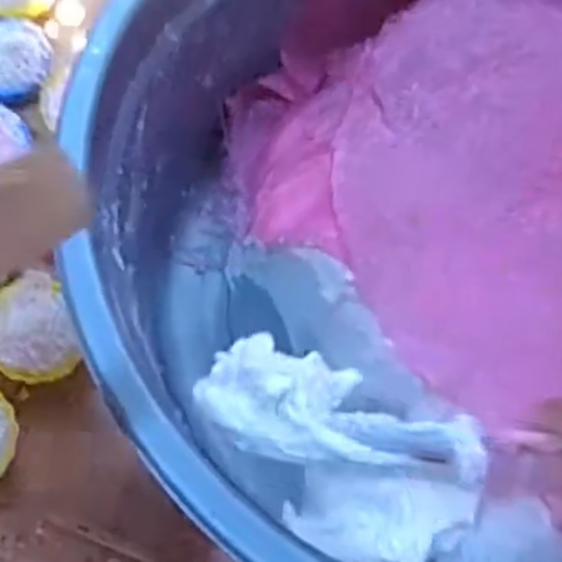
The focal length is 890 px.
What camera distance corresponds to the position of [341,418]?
0.35 meters

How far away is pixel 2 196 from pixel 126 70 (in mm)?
217

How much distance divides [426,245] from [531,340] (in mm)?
68

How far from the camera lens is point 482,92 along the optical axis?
500 millimetres

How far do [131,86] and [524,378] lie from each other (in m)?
0.23

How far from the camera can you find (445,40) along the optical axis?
50.4 cm

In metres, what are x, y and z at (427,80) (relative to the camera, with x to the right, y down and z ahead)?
(0.081, -0.112, 0.502)

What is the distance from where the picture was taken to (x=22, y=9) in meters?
0.59

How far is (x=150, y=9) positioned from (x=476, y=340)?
225mm

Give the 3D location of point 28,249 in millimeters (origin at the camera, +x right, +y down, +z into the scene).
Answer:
(-67, -8, 232)

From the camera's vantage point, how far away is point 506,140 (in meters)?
0.50

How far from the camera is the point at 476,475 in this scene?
0.33 m

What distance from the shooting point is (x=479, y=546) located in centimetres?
43.3

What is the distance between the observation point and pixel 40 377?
19.68 inches

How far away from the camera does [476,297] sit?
17.69 inches

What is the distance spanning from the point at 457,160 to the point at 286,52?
134 mm

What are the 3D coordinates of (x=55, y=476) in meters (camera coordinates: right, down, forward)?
(-0.127, 0.109, 0.500)
